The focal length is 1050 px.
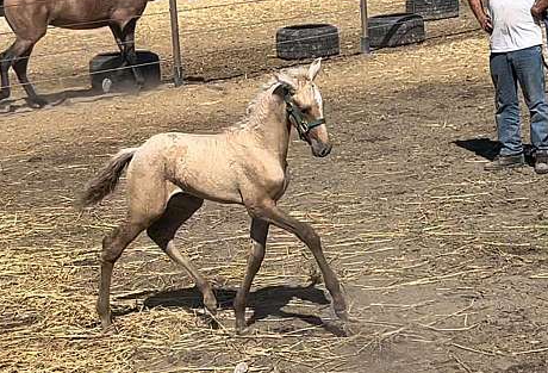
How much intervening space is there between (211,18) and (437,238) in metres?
11.7

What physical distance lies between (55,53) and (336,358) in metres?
10.3

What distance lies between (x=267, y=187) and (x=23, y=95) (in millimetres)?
8049

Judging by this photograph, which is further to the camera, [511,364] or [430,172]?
[430,172]

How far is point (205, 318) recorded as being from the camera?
482cm

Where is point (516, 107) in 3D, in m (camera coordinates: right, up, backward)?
(1.69, 0.55, -7.35)

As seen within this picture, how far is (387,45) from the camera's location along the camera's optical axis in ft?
43.2

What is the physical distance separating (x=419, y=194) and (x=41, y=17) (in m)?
6.34

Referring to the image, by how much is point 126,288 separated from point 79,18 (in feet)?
23.4

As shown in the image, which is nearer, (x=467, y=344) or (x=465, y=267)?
(x=467, y=344)

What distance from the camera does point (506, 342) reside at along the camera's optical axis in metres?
4.31

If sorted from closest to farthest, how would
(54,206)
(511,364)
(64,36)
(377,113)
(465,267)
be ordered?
(511,364) < (465,267) < (54,206) < (377,113) < (64,36)

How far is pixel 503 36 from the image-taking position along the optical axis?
23.4 ft

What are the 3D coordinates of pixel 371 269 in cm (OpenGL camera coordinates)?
(50, -43, -538)

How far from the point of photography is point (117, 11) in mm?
12259

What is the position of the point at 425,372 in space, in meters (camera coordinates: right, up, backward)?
(0.59, -0.72, -4.08)

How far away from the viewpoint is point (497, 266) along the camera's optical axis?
5.28 metres

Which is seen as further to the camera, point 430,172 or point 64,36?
point 64,36

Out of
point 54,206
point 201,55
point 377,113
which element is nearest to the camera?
point 54,206

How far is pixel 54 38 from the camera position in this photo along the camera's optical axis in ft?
51.9

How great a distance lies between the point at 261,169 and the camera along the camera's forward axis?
14.6ft

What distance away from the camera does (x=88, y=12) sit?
473 inches

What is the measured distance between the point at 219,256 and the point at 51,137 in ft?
14.2
